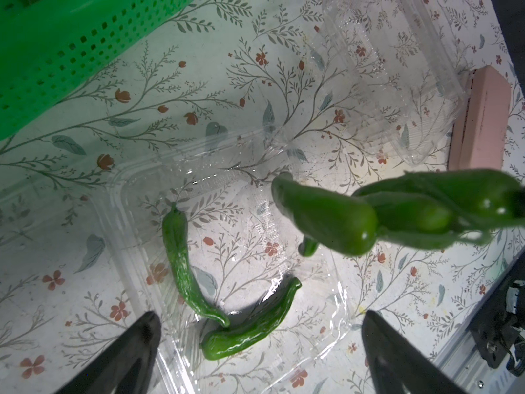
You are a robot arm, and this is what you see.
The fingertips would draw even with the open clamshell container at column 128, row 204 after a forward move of 3.7 inches.
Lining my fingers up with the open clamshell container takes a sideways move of 4.1 inches to the left.
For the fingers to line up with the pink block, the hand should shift 12.1 inches to the right.
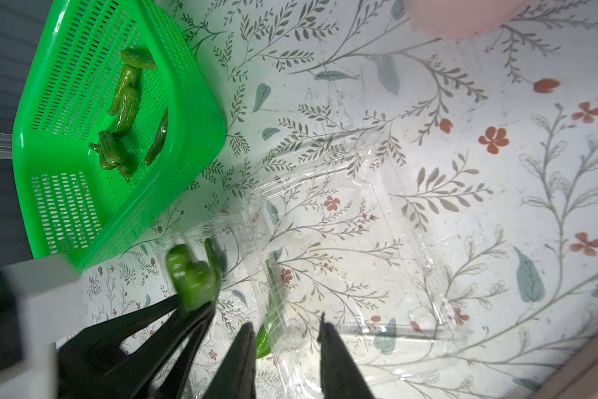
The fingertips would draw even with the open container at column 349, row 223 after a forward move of 5.3 inches.
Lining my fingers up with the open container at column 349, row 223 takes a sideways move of 2.1 inches to the right.
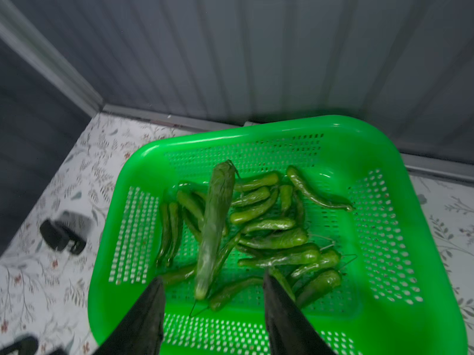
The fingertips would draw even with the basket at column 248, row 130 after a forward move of 8.8 inches.
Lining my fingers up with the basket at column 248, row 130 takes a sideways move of 1.8 inches to the right.
